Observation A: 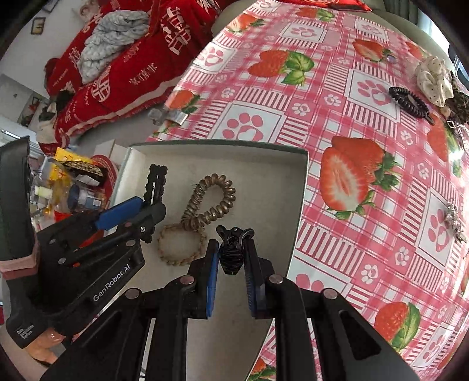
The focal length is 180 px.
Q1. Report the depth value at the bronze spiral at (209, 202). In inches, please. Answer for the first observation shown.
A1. Depth: 6.8 inches.

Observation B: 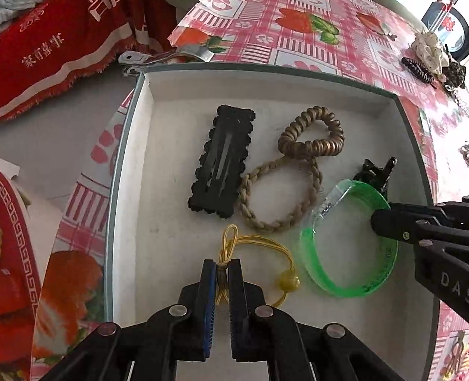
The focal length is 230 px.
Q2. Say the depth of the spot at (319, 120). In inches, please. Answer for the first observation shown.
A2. Estimated at 6.1 inches.

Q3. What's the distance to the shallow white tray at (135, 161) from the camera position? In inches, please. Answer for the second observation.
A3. Depth: 5.3 inches.

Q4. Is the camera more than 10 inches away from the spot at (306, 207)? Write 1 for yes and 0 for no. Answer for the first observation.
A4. 0

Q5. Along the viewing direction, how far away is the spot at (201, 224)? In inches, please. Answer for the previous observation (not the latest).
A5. Its depth is about 6.1 inches.

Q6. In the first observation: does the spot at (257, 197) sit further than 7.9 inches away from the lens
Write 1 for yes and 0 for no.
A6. 0

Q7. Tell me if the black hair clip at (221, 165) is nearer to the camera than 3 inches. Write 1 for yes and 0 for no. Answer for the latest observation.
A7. 0

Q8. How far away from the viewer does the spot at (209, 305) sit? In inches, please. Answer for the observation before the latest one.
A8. Depth: 2.6 inches.

